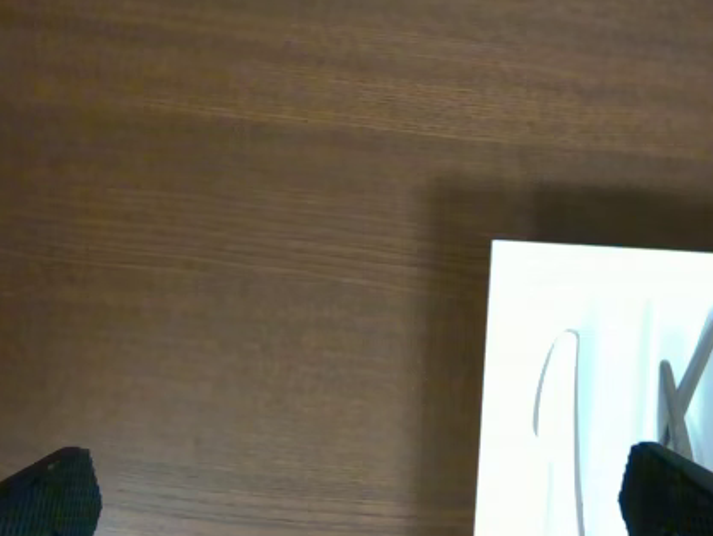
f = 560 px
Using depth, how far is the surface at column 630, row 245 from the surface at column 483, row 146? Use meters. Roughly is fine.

0.12 meters

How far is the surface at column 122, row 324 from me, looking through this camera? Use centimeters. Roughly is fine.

37 centimeters

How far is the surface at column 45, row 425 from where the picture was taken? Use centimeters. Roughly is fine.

37 centimeters

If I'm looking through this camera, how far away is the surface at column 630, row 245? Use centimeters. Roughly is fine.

36 centimeters

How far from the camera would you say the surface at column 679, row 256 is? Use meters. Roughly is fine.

0.31 meters

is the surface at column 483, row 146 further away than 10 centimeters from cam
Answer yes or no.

yes

